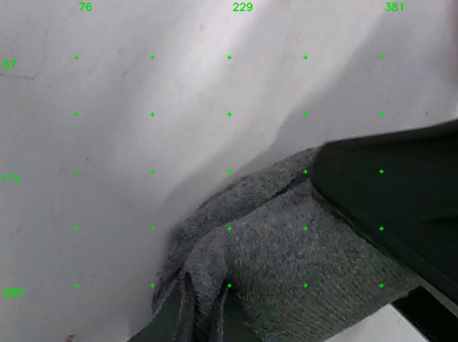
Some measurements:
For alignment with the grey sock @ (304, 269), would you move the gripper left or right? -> Right.
